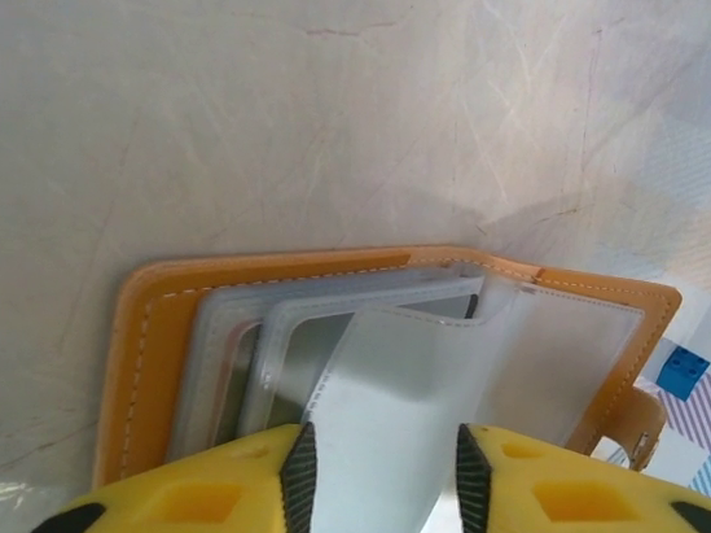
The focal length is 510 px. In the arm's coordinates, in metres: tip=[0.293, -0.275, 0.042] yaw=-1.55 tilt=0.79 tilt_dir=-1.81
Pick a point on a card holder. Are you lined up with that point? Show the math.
Card holder: pixel (229, 314)
Where the gripper would land if lowered straight down: (352, 420)
Error right in the picture ≈ -0.015 m
Error up in the picture ≈ 0.032 m
Picture right, in the arm's axes = (cos(yaw), sin(yaw)) = (cos(-1.55), sin(-1.55)) = (0.021, -1.000)
Picture up, in the arm's axes = (-sin(yaw), cos(yaw)) = (1.000, 0.021)
Move = error right × picture right + error up × picture up = -0.015 × (0.021, -1.000) + 0.032 × (1.000, 0.021) = (0.032, 0.016) m
New position = tip + move = (0.293, -0.275) + (0.032, 0.016) = (0.325, -0.259) m
Length of the move = √(0.032² + 0.016²) = 0.036 m
Lined up (within 0.02 m)? 0.036 ≥ 0.02, so no
